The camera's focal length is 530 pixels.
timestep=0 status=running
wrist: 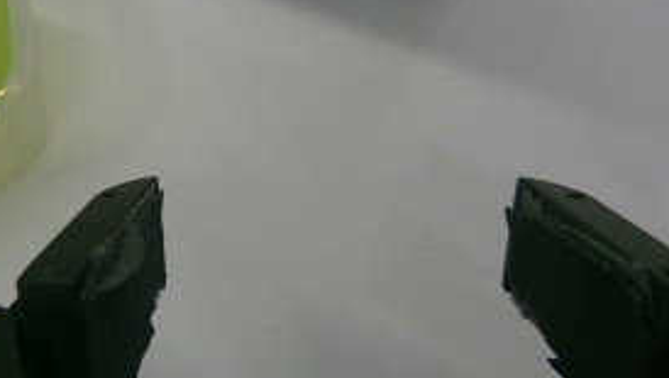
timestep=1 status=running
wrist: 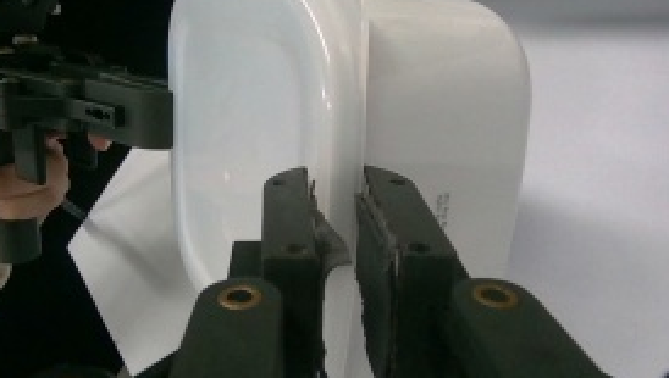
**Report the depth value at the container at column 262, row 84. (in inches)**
6.3

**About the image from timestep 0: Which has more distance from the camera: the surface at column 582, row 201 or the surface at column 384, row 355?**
surface at column 384, row 355

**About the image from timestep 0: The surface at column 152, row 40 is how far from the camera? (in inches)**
8.4

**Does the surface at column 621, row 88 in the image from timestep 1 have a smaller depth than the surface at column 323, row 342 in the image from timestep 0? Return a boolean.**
False

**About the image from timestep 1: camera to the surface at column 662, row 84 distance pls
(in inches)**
7.6

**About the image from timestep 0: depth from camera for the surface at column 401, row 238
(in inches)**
7.0

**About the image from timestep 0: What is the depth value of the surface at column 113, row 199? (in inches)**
3.5

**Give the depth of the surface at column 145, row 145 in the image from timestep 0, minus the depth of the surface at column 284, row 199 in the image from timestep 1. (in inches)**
3.8

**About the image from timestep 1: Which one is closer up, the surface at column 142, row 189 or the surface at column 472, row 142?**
surface at column 472, row 142

